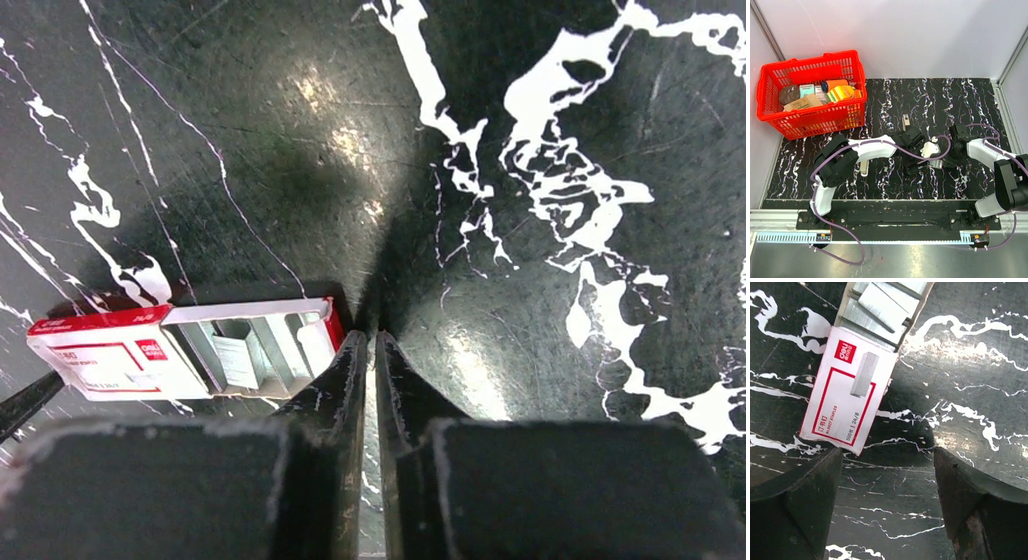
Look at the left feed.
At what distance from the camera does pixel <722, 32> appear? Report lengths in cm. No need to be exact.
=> Roughly 8 centimeters from the viewpoint.
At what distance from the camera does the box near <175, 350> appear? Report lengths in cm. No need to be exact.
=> Roughly 16 centimeters from the viewpoint.
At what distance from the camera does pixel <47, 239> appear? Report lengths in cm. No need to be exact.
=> Roughly 15 centimeters from the viewpoint.
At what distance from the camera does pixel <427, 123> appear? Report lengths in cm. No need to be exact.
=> Roughly 10 centimeters from the viewpoint.
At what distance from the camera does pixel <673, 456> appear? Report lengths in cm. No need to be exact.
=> Roughly 3 centimeters from the viewpoint.
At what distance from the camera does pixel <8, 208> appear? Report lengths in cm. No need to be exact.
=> Roughly 15 centimeters from the viewpoint.
